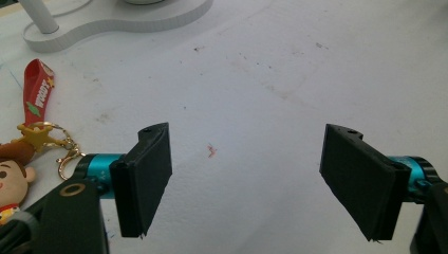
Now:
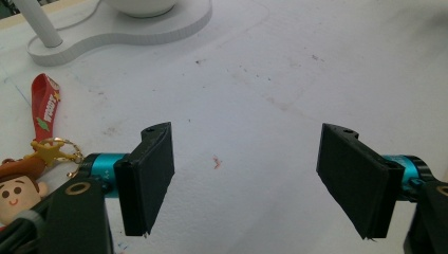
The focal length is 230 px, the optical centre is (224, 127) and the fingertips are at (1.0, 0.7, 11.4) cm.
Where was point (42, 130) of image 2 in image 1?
[33, 115]
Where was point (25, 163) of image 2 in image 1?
[13, 147]
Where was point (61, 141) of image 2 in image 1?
[50, 125]
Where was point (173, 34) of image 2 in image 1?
[172, 21]
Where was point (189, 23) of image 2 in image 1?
[189, 10]
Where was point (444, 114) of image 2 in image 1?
out of view
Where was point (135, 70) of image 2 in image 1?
[132, 57]
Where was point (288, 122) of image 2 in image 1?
[289, 110]
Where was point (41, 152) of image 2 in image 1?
[29, 137]
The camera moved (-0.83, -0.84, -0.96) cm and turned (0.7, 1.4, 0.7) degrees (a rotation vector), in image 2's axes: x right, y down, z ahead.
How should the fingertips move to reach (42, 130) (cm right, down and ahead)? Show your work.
In image 1: (33, 115)
Lens distortion: small
Corrected for the turn = (33, 115) rotated by (-0.7, -1.4, -0.7) degrees = (23, 120)
Shift in x = 23 - 42 = -19 px
Pixels from centre = 23 - 224 = -201 px
Depth = (focal length * move right - pixels from centre * move ahead) / shift = (230 * (-0.83) - (-201) * (-0.96)) / (-19) = (-190.9 - 192.96) / (-19) = -383.86 / (-19) = 20.2 cm
Right of the camera = (x - centre x) * depth / focal length = (42 - 224) * 20.2 / 230 = -16.0 cm
Down from the camera = (y - centre y) * depth / focal length = (130 - 127) * 20.2 / 230 = 0.3 cm
Offset = (right, down, depth) - fingertips = (-16.0, 0.3, 20.2) - (1.0, 0.7, 11.4) = (-17.0, -0.4, 8.8) cm
Would the fingertips close on that exact spot? no
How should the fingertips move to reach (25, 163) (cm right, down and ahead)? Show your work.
In image 1: (13, 147)
Lens distortion: small
Corrected for the turn = (13, 147) rotated by (-0.7, -1.4, -0.7) degrees = (2, 153)
Shift in x = 2 - 25 = -23 px
Pixels from centre = 2 - 224 = -222 px
Depth = (focal length * move right - pixels from centre * move ahead) / shift = (230 * (-0.83) - (-222) * (-0.96)) / (-23) = (-190.9 - 213.12) / (-23) = -404.02 / (-23) = 17.6 cm
Right of the camera = (x - centre x) * depth / focal length = (25 - 224) * 17.6 / 230 = -15.2 cm
Down from the camera = (y - centre y) * depth / focal length = (163 - 127) * 17.6 / 230 = 2.8 cm
Offset = (right, down, depth) - fingertips = (-15.2, 2.8, 17.6) - (1.0, 0.7, 11.4) = (-16.2, 2.1, 6.2) cm
Would the fingertips close on that exact spot? no
